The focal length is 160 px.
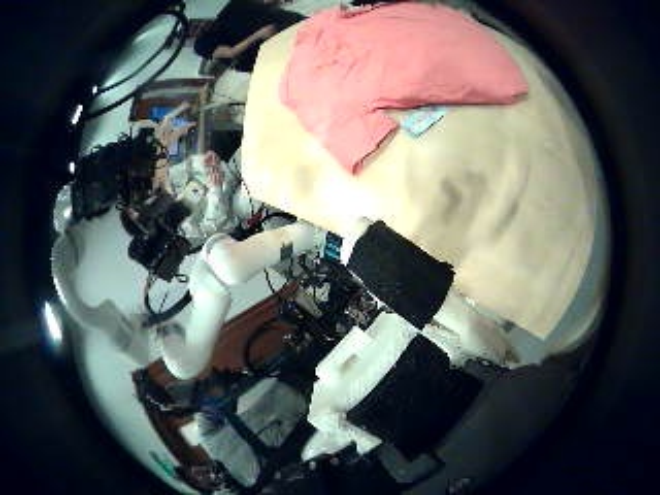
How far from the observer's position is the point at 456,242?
0.794ft

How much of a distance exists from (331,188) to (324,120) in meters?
0.17

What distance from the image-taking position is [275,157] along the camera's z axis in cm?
47.1

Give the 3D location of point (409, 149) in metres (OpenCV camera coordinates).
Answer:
(0.161, -0.178, 0.244)

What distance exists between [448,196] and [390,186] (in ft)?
0.38

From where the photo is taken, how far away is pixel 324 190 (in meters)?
0.40

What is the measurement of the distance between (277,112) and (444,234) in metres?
0.58

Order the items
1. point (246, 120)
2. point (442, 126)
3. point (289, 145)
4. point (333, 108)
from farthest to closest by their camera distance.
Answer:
point (246, 120) → point (289, 145) → point (333, 108) → point (442, 126)

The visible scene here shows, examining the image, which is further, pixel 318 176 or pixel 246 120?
pixel 246 120

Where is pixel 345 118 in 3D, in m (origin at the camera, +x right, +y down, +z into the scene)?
(0.044, -0.263, 0.270)

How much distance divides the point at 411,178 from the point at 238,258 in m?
0.40

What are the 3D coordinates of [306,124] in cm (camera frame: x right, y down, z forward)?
(-4.8, -31.0, 34.2)

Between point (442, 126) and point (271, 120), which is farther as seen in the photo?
point (271, 120)

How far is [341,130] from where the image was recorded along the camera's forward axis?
28.8 cm

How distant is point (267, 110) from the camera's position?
16.61 inches

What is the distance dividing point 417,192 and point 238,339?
174.8 centimetres

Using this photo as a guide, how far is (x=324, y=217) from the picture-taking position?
425mm

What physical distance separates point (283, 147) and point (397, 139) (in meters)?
0.34

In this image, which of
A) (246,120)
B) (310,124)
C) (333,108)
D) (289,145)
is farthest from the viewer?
(246,120)

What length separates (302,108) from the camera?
0.33 metres

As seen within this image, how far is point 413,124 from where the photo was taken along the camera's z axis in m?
0.22

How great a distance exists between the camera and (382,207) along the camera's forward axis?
31.8 centimetres

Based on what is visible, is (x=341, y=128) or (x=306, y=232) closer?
(x=341, y=128)
